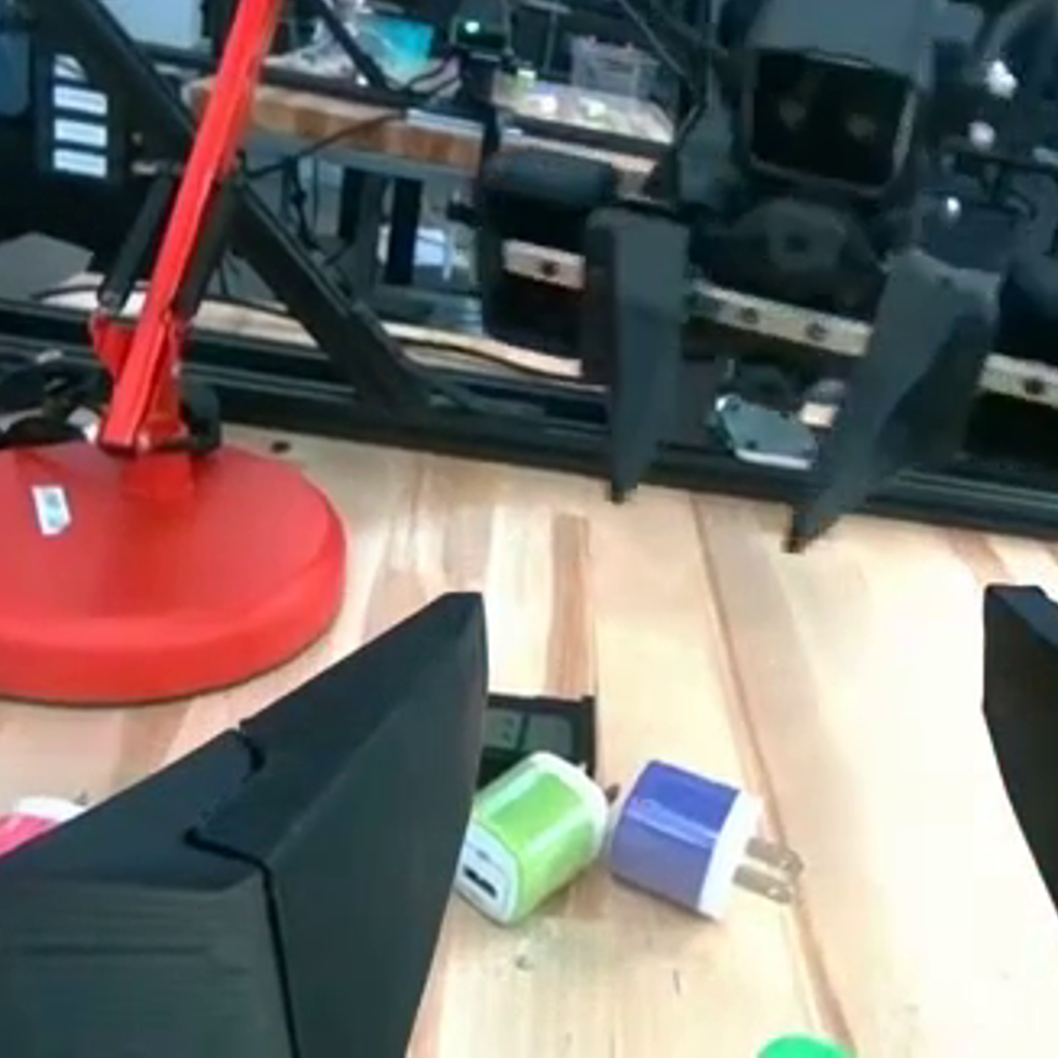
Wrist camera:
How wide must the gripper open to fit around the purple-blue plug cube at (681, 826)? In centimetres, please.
About 3.4 centimetres.
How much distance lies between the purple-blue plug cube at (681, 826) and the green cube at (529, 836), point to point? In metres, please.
About 0.042 metres.
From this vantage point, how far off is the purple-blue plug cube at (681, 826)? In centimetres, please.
About 28.6 centimetres.
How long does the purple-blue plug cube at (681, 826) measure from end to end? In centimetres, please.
About 5.4 centimetres.
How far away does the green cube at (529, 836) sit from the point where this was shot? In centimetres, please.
About 27.3 centimetres.
